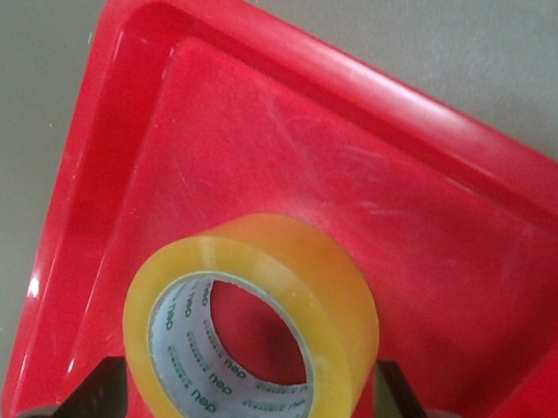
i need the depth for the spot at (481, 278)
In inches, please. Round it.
7

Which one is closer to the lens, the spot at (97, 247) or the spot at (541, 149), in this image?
spot at (541, 149)

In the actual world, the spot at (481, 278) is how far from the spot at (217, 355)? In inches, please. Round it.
5

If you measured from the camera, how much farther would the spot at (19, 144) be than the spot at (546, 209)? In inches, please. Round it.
6

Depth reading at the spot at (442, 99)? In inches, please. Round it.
7

